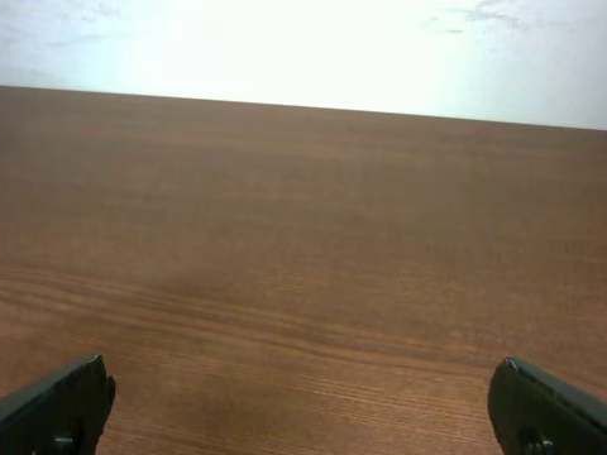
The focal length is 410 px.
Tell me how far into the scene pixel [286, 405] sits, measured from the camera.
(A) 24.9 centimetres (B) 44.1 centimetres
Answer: A
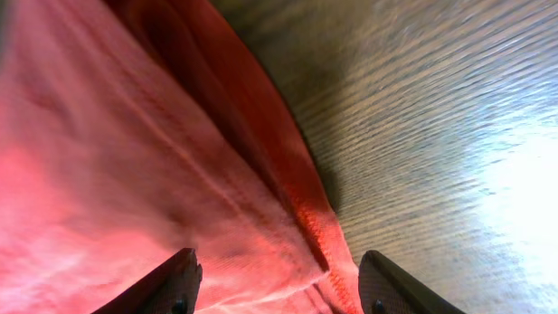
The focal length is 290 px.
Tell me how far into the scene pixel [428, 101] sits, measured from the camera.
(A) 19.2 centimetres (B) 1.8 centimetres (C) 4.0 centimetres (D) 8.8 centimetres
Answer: D
